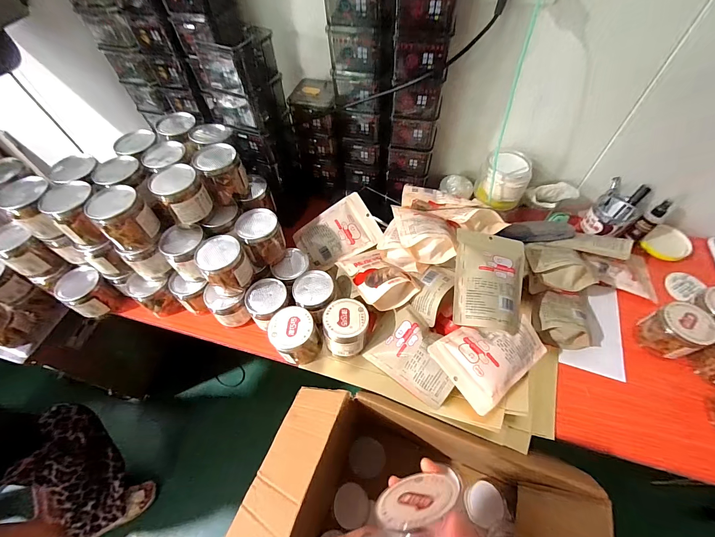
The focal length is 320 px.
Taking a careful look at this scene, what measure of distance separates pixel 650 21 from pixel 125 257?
1003 mm

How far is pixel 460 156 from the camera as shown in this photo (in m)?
0.767

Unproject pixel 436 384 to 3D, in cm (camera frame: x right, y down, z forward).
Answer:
(13.7, 20.2, 55.0)

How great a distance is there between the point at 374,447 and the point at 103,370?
0.991 metres

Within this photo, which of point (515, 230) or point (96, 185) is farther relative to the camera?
point (515, 230)

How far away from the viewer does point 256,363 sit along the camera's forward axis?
4.350ft

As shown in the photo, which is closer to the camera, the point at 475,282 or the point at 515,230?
the point at 475,282

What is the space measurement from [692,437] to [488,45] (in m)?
0.761

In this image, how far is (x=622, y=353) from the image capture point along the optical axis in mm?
614

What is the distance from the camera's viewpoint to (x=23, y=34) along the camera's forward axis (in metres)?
0.748

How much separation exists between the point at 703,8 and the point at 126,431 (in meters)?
1.929

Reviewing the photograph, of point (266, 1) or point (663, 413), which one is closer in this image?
point (663, 413)

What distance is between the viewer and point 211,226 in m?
0.620

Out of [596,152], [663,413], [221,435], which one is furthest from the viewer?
[221,435]

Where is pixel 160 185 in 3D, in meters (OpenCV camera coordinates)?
(-0.342, -0.144, 0.548)

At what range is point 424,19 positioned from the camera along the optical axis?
489 millimetres

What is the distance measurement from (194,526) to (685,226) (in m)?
1.710

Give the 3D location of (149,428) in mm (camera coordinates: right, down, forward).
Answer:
(-871, 668, 1322)

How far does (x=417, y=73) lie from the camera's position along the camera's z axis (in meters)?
0.553

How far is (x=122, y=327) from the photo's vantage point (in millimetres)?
1108

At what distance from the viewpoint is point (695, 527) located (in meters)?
1.303

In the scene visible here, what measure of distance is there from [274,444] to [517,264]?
1.860ft

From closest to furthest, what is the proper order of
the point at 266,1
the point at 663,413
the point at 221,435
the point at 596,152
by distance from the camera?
1. the point at 663,413
2. the point at 266,1
3. the point at 596,152
4. the point at 221,435
